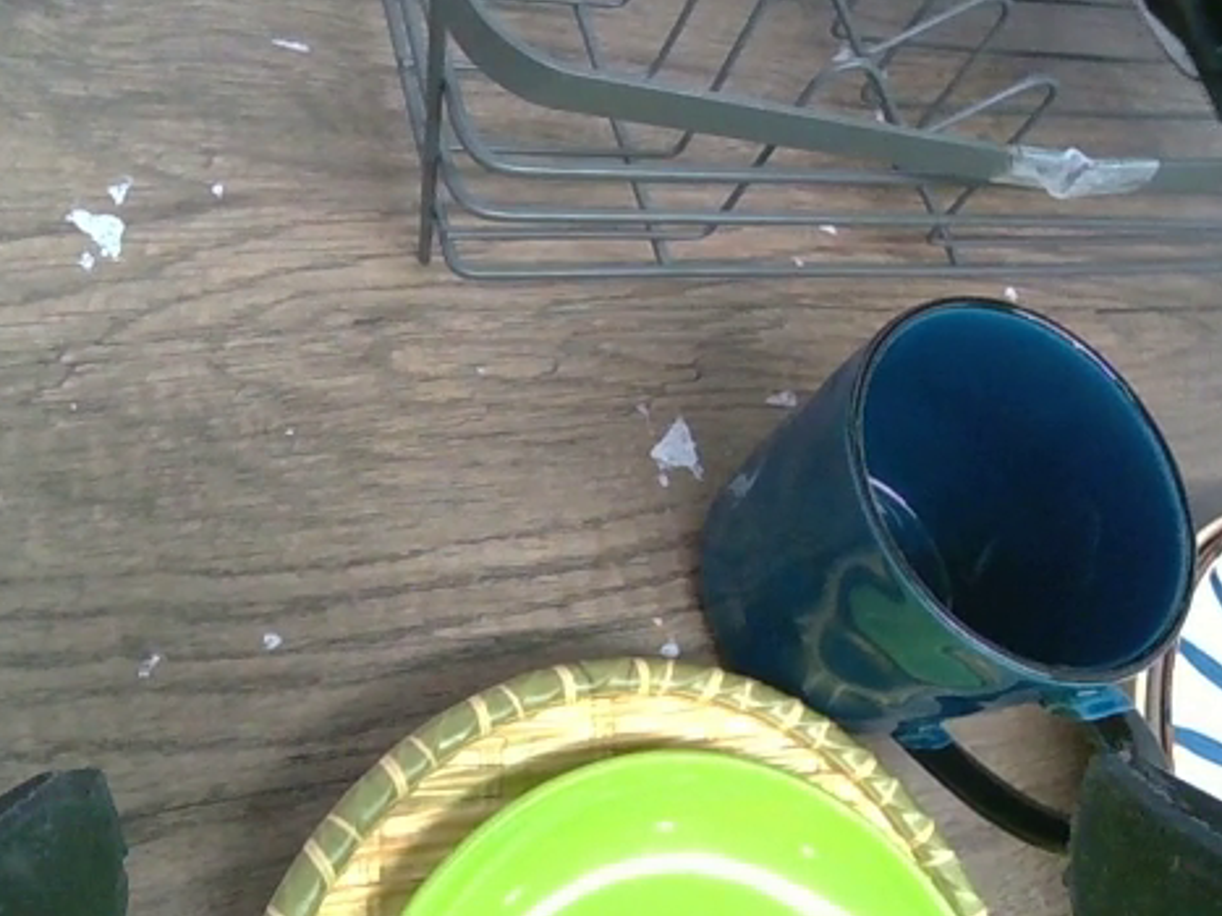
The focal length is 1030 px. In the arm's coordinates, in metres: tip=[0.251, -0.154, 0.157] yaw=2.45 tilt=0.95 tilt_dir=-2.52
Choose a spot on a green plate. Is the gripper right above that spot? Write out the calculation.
Green plate: pixel (673, 909)
Where the gripper would land: (380, 905)
Offset right in the picture ≈ 0.062 m
Offset up in the picture ≈ 0.000 m
Picture right, in the arm's axes = (cos(yaw), sin(yaw)) = (cos(2.45), sin(2.45)) = (-0.770, 0.638)
Picture up, in the arm's axes = (-sin(yaw), cos(yaw)) = (-0.638, -0.770)
Move = offset right × picture right + offset up × picture up = 0.062 × (-0.770, 0.638) + 0.000 × (-0.638, -0.770) = (-0.048, 0.040) m
New position = tip + move = (0.251, -0.154) + (-0.048, 0.040) = (0.203, -0.114) m
Distance to move = √((-0.048)² + 0.040²) = 0.062 m
Lined up (within 0.02 m)? 0.062 ≥ 0.02, so no
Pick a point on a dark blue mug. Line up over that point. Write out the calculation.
Dark blue mug: pixel (959, 537)
Where the gripper would land: (380, 905)
Offset right in the picture ≈ 0.154 m
Offset up in the picture ≈ 0.096 m
Picture right, in the arm's axes = (cos(yaw), sin(yaw)) = (cos(2.45), sin(2.45)) = (-0.770, 0.638)
Picture up, in the arm's axes = (-sin(yaw), cos(yaw)) = (-0.638, -0.770)
Move = offset right × picture right + offset up × picture up = 0.154 × (-0.770, 0.638) + 0.096 × (-0.638, -0.770) = (-0.180, 0.024) m
New position = tip + move = (0.251, -0.154) + (-0.180, 0.024) = (0.071, -0.130) m
Distance to move = √((-0.180)² + 0.024²) = 0.182 m
Lined up before the move (within 0.02 m)? 0.182 ≥ 0.02, so no
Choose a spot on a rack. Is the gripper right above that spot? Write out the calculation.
Rack: pixel (754, 45)
Where the gripper would land: (380, 905)
Offset right in the picture ≈ 0.114 m
Offset up in the picture ≈ 0.293 m
Picture right, in the arm's axes = (cos(yaw), sin(yaw)) = (cos(2.45), sin(2.45)) = (-0.770, 0.638)
Picture up, in the arm's axes = (-sin(yaw), cos(yaw)) = (-0.638, -0.770)
Move = offset right × picture right + offset up × picture up = 0.114 × (-0.770, 0.638) + 0.293 × (-0.638, -0.770) = (-0.275, -0.153) m
New position = tip + move = (0.251, -0.154) + (-0.275, -0.153) = (-0.024, -0.307) m
Distance to move = √((-0.275)² + (-0.153)²) = 0.315 m
Lined up (within 0.02 m)? 0.315 ≥ 0.02, so no
